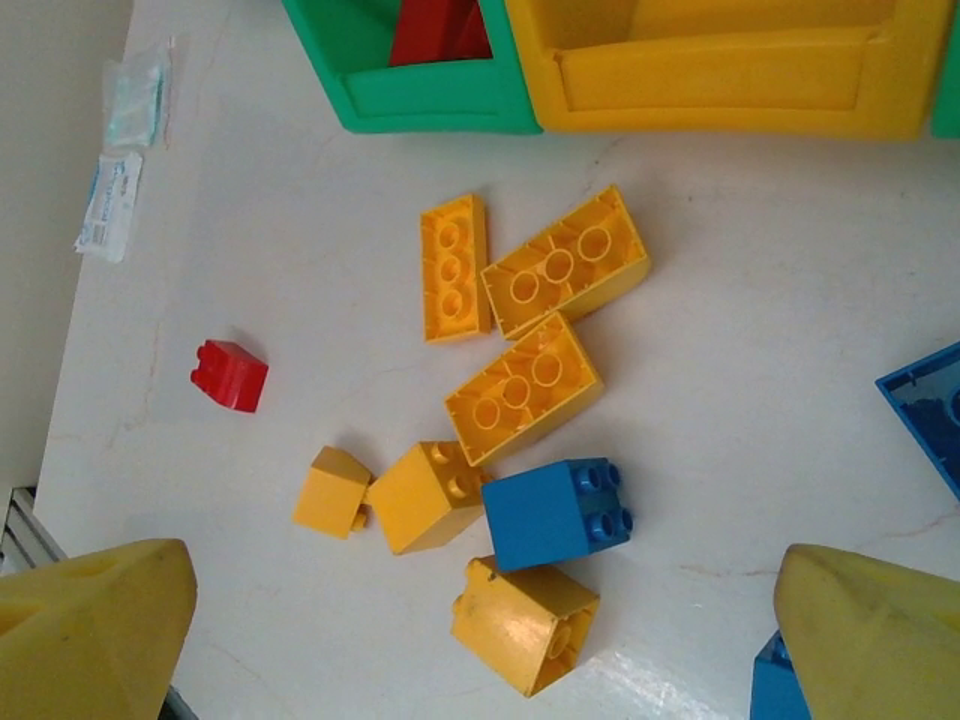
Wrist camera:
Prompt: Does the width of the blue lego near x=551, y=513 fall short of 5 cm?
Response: yes

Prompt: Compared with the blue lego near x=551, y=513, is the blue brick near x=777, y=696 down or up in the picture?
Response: down

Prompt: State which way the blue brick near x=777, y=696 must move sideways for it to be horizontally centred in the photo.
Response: left

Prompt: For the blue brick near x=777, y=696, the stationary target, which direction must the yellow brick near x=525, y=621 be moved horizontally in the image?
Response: right

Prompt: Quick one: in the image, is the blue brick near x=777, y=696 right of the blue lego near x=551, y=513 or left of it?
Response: right

